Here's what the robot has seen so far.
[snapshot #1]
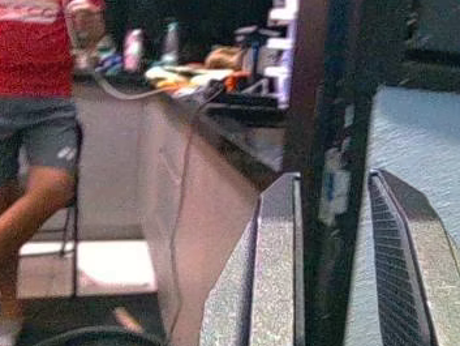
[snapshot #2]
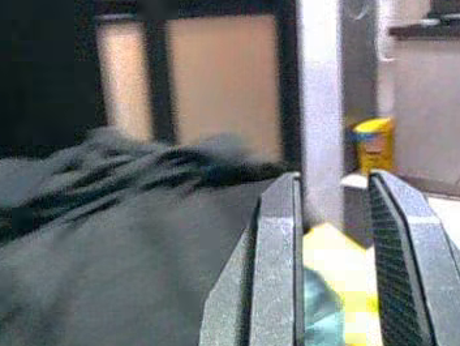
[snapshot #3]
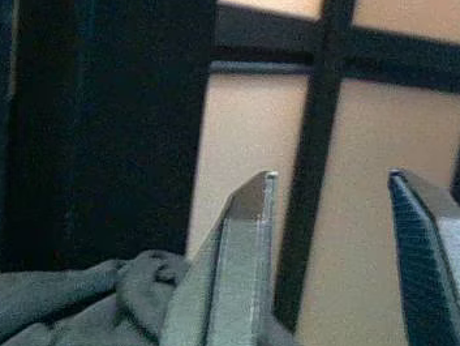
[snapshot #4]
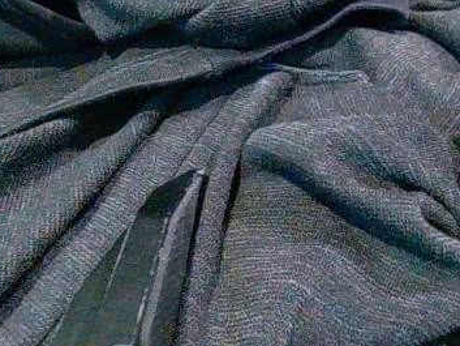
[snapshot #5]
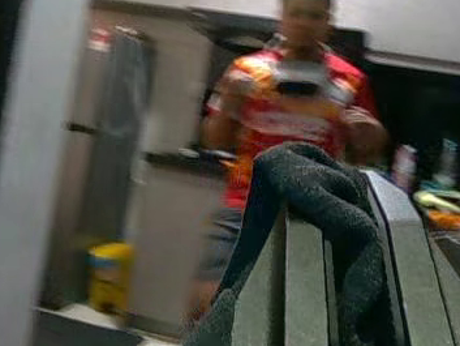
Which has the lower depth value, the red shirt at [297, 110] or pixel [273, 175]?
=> pixel [273, 175]
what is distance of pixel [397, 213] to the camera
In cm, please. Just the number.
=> 8.8
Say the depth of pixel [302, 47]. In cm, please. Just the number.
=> 144.4
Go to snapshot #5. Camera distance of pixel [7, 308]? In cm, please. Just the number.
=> 117.9
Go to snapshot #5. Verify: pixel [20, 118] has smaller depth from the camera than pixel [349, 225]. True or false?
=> false
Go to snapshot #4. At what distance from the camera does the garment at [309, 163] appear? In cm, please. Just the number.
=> 10.2
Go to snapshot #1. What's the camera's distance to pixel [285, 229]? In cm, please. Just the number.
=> 8.4
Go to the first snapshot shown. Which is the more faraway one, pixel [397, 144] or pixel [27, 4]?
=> pixel [27, 4]
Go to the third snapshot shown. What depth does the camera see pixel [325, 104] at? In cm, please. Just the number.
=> 81.5
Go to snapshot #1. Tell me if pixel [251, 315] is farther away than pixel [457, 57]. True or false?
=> false
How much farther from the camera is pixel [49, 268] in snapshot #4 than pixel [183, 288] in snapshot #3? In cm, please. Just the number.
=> 2.3
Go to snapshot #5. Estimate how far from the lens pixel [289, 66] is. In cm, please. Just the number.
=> 142.3
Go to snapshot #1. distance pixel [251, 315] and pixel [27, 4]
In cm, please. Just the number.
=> 167.1
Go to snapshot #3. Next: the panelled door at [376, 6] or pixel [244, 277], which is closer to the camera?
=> pixel [244, 277]
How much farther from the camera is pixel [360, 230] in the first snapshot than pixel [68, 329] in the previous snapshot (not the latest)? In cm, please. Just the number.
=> 36.8
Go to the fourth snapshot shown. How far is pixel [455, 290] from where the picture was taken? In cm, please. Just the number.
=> 8.6
